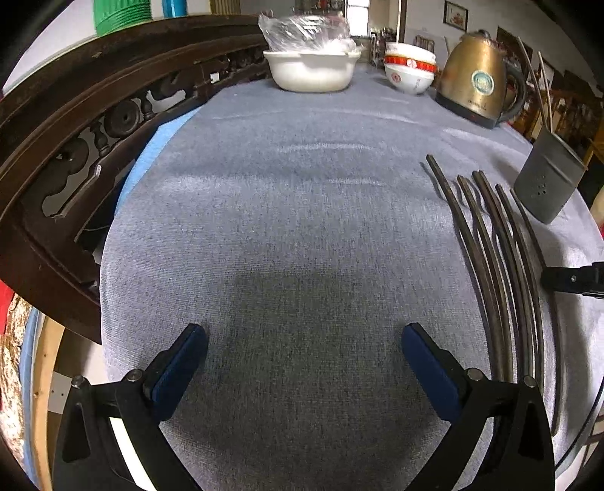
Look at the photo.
Question: At what distance from the camera does the point at (427, 135) appear? No need to be exact. Reply in plain English.
Answer: From where the picture was taken, the point at (427, 135) is about 25 centimetres away.

Question: Please report the distance between the lens and the point at (275, 329). No need to be exact. Reply in plain English.
Answer: The depth at the point at (275, 329) is 12 centimetres.

Question: What is the distance between the point at (118, 257) and the point at (185, 396), measured point to point? No need to be exact. Reply in plain English.
Answer: In the real scene, the point at (118, 257) and the point at (185, 396) are separated by 12 centimetres, point to point.

Question: From this vantage point, how far off is the point at (384, 422)? No need to be exact. Reply in plain English.
Answer: The depth of the point at (384, 422) is 9 centimetres.

Question: In this image, is the point at (118, 257) over 30 centimetres away from the camera? Return a boolean.
Answer: false

Question: What's the camera depth reading for the point at (127, 131)? No need to be exact. Reply in plain English.
Answer: From where the picture was taken, the point at (127, 131) is about 23 centimetres away.

Question: How far into the scene is the point at (190, 419), counting from the camera? No need to be exact. Reply in plain English.
Answer: The point at (190, 419) appears at a camera distance of 9 centimetres.

Question: How much distance lies between the point at (275, 329) and the point at (384, 422), point to point? No need to be exact. Reply in plain English.
Answer: Straight-line distance, the point at (275, 329) to the point at (384, 422): 7 centimetres.

